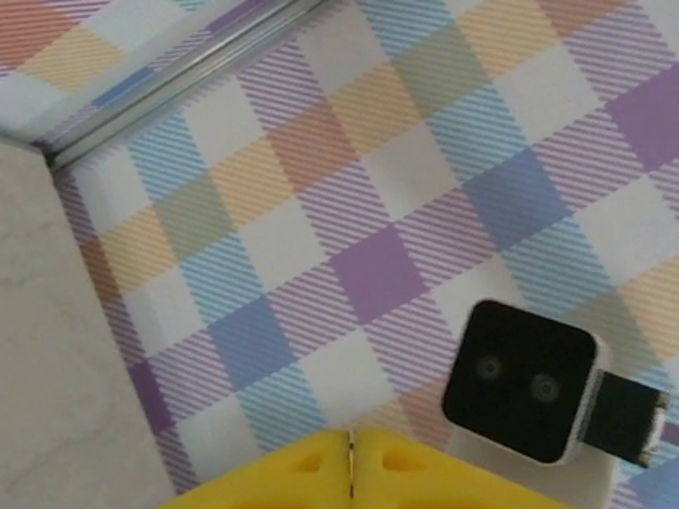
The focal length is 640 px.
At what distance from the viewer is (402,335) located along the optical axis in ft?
2.394

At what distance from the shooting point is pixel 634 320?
2.188 feet

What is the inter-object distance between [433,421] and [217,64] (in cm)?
49.7

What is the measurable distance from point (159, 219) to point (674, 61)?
2.073 feet

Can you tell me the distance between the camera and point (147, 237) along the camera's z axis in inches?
32.46

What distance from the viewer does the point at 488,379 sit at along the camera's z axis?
0.657ft

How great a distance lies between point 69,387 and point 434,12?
22.60 inches

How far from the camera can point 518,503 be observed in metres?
0.070

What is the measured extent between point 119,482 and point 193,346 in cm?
19.6

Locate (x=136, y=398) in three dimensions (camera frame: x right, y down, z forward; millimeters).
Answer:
(-226, 161, 724)

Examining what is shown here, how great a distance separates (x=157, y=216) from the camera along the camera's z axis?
0.823m

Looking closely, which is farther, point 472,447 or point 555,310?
point 555,310

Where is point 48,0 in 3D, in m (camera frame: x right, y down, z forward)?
(-0.280, -0.244, 0.603)

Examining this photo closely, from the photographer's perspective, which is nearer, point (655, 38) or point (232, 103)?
point (655, 38)

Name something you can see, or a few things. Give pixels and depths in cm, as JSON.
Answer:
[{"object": "key", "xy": [351, 459], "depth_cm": 8.1}]

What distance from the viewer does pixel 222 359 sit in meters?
0.785

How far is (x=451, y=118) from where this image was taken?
73.2cm

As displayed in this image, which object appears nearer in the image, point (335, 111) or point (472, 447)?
point (472, 447)
